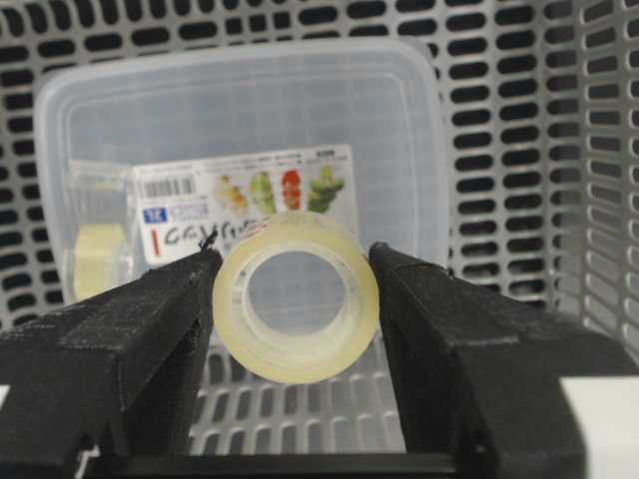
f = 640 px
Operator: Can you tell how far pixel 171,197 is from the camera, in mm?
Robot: 333 mm
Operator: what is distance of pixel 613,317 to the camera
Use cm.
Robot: 38.2 cm
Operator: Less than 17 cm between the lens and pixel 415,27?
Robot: nope
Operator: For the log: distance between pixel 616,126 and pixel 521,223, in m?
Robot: 0.090 m
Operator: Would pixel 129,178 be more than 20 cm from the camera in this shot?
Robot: yep
